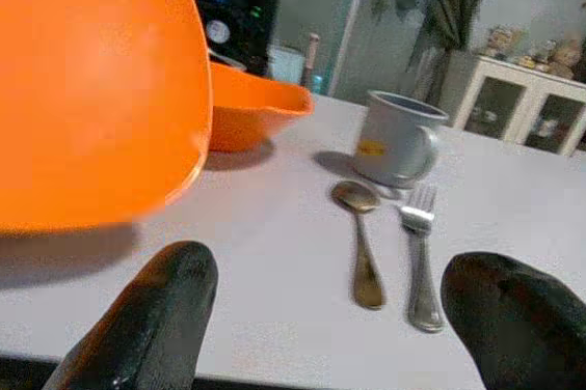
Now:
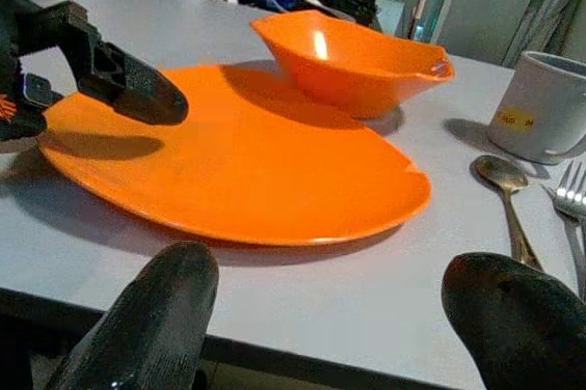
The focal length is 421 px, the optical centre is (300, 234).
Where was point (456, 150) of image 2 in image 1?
[319, 178]
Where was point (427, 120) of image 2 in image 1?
[297, 153]
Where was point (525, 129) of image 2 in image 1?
[378, 157]
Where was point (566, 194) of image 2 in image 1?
[413, 211]
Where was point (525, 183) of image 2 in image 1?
[376, 203]
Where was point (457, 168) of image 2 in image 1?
[317, 193]
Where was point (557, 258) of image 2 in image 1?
[396, 267]
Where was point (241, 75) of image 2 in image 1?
hidden
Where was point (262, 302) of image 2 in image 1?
[79, 319]
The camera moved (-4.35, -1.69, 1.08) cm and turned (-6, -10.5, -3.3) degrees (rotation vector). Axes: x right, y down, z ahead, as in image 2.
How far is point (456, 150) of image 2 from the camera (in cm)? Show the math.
In image 1: (319, 178)
Lens distortion: small
With the camera's turn undone = (319, 178) rotated by (6, 10.5, 3.3) degrees = (404, 134)
Shift in x = 404 - 456 = -52 px
Pixels from centre = 404 - 300 = 104 px
Depth = (focal length * move right - pixels from centre * move ahead) / shift = (421 * (-4.35) - 104 * 1.08) / (-52) = (-1831.35 - 112.32) / (-52) = -1943.67 / (-52) = 37.4 cm
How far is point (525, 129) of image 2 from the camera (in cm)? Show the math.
In image 1: (378, 157)
Lens distortion: small
With the camera's turn undone = (378, 157) rotated by (6, 10.5, 3.3) degrees = (471, 112)
Shift in x = 471 - 525 = -54 px
Pixels from centre = 471 - 300 = 171 px
Depth = (focal length * move right - pixels from centre * move ahead) / shift = (421 * (-4.35) - 171 * 1.08) / (-54) = (-1831.35 - 184.68) / (-54) = -2016.03 / (-54) = 37.3 cm
